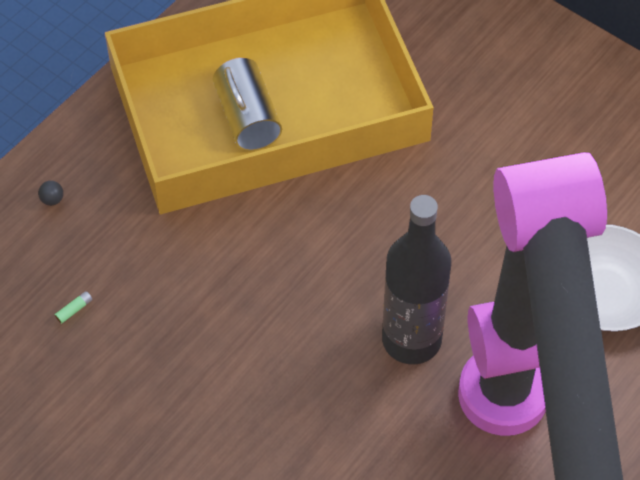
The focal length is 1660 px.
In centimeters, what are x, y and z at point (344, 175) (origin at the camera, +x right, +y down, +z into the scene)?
(3.3, -8.6, 222.1)

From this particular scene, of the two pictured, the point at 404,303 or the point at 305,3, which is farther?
the point at 305,3

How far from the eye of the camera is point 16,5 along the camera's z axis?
3.377 meters

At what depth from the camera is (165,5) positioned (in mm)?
3375

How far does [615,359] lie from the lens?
2.071 meters

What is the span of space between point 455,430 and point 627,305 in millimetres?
284

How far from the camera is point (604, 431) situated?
1.553 metres

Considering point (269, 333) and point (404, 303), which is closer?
point (404, 303)

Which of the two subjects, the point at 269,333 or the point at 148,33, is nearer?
the point at 269,333

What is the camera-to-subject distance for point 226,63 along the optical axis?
2.239 m

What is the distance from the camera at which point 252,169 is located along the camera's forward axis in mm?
2171

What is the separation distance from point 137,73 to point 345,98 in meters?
0.292

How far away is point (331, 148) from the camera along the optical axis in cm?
219.0

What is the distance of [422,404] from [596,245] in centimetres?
31.8

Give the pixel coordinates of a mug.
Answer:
(247, 104)

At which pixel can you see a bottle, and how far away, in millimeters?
[416,288], 1911 millimeters

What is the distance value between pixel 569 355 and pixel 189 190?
0.740 m

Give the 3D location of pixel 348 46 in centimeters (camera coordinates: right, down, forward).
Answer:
(4.0, -27.2, 233.4)

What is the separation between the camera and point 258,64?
2.318 metres
